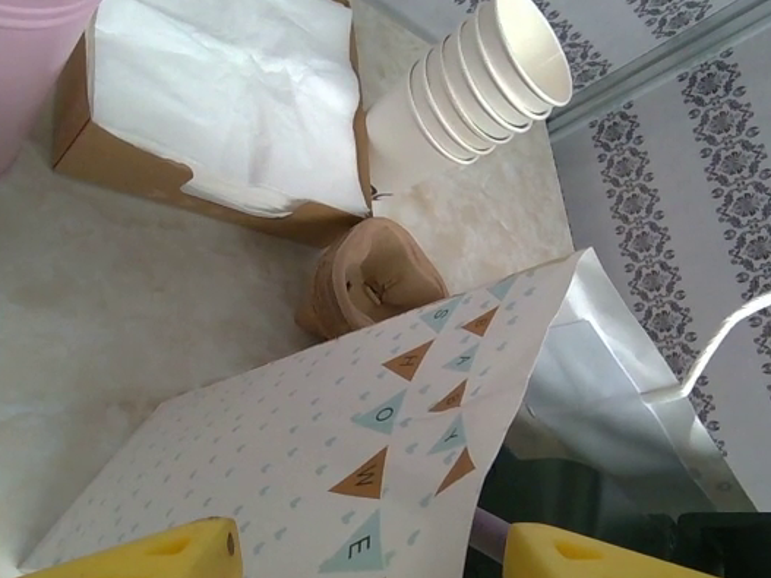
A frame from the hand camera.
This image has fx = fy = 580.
<question>What depth does the camera see the napkin box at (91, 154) at (mm)? Digits only.</question>
<answer>316</answer>
<question>Is the napkin box leftwards compared to the claw? (Y/N)</question>
<answer>Y</answer>
